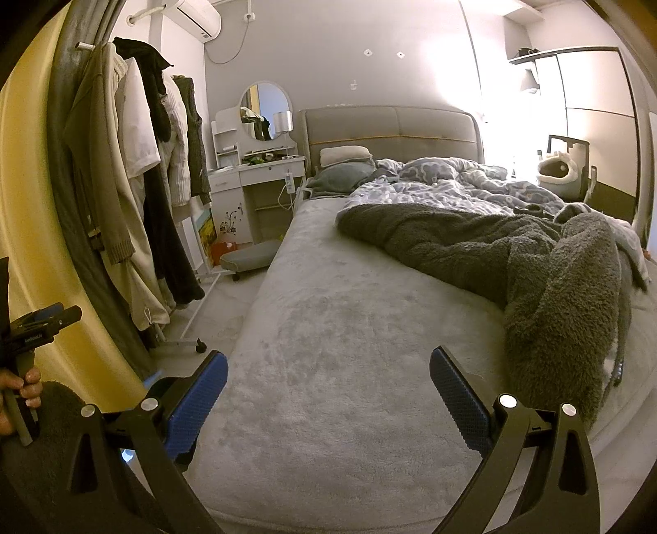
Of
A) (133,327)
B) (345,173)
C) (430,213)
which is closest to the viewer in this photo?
(430,213)

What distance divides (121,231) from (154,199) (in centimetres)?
20.5

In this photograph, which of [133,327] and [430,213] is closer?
[430,213]

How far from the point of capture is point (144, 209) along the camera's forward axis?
0.64 meters

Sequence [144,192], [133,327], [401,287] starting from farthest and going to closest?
[133,327] > [144,192] > [401,287]

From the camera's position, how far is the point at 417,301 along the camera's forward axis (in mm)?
399

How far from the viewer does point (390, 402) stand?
24.0 centimetres

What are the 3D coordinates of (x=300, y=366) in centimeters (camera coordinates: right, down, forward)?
(-3.5, 11.4, 30.4)

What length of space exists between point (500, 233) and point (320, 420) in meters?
0.50

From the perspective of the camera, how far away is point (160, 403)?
0.208 ft

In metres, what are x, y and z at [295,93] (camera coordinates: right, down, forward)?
(-0.262, -1.472, 1.630)

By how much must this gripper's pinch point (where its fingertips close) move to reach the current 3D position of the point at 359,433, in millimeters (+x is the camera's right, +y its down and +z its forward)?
(30, 117, 82)

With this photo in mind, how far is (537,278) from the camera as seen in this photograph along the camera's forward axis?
21.9cm

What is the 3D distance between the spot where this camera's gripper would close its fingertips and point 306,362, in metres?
0.20

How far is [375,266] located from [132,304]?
0.76 meters

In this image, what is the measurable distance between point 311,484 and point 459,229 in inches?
20.91

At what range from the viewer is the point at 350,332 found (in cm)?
35.3

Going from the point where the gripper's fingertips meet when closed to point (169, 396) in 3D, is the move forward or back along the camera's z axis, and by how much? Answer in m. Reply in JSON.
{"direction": "back", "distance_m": 0.060}

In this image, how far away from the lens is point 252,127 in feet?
5.64

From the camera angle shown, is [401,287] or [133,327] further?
[133,327]

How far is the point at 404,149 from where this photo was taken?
1.69 m

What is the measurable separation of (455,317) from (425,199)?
792mm

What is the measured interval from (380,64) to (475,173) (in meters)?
1.23

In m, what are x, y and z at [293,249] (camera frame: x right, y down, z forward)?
(-0.096, -0.073, 0.684)

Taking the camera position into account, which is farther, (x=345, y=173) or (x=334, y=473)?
(x=345, y=173)

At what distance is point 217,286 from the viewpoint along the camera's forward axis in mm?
1464

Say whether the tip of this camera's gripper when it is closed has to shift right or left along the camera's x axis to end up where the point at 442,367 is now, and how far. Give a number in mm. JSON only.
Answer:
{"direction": "right", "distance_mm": 49}
